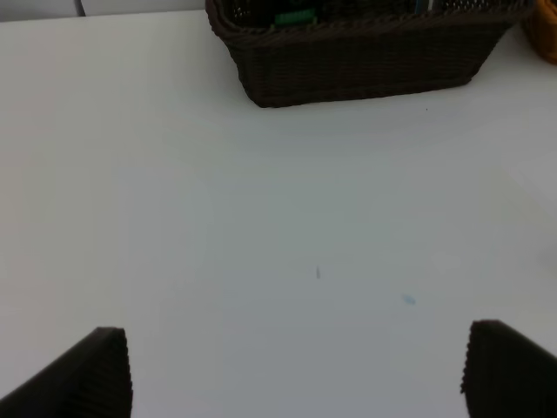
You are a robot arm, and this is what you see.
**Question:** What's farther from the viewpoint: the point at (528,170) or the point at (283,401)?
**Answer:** the point at (528,170)

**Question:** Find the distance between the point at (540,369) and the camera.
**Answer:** 0.095 m

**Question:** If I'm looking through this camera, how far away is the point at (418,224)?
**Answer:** 0.451 m

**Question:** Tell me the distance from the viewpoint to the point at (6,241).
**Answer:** 0.432 m

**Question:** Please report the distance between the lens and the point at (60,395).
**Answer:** 0.090 m

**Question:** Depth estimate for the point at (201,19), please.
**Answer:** 0.616 m

